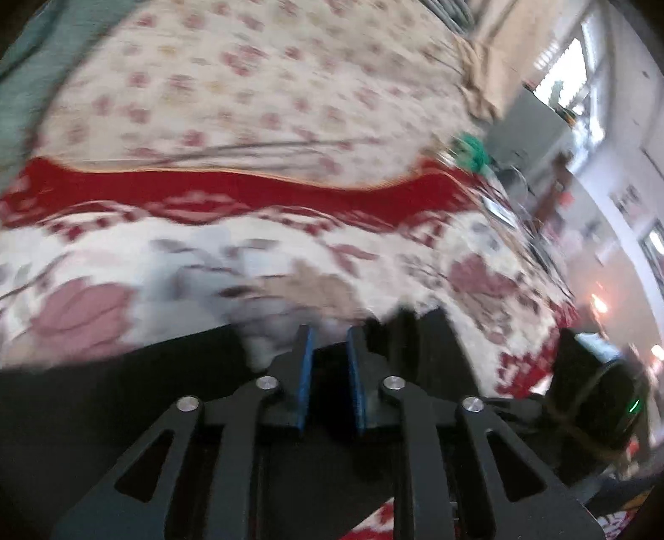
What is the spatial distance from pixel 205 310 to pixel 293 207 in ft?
0.684

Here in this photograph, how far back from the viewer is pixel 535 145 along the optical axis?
73.9 centimetres

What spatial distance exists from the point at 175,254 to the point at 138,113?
0.747 feet

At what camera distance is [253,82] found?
0.994 ft

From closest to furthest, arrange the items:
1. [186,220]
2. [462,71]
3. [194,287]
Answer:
[194,287]
[186,220]
[462,71]

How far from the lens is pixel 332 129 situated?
40.6 cm

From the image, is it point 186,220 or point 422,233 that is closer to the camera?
point 186,220

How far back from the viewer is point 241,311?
193 millimetres

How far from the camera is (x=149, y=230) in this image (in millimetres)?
201

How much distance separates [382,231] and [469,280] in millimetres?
185

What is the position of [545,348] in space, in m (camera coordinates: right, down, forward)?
(0.373, 0.135, 0.324)

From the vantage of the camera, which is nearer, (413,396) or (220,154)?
(413,396)

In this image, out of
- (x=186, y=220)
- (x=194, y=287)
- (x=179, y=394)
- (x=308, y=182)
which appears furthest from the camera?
(x=308, y=182)

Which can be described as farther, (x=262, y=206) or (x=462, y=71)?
(x=462, y=71)

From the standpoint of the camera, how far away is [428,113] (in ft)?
1.721

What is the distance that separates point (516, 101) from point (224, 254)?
1.115 metres

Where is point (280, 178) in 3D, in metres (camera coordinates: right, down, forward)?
(-0.083, -0.149, 0.401)

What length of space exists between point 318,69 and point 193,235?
36.7 centimetres

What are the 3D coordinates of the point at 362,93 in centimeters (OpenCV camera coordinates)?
(6.1, -34.8, 42.8)

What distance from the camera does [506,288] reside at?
38.4 cm

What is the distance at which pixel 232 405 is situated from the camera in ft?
0.218

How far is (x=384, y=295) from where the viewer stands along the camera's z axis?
286 millimetres

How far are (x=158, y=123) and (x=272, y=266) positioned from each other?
10.38 inches
